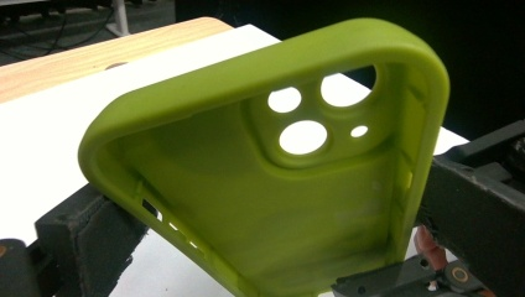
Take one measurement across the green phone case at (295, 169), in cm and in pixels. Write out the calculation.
Physical span ~ 7.0 cm
Opposite edges: (141, 221), (442, 121)
Span in pixels = sqrt((442 - 141)**2 + (221 - 121)**2) = 317 px
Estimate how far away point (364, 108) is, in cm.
6.1
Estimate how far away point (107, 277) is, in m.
0.064
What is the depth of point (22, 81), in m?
0.310
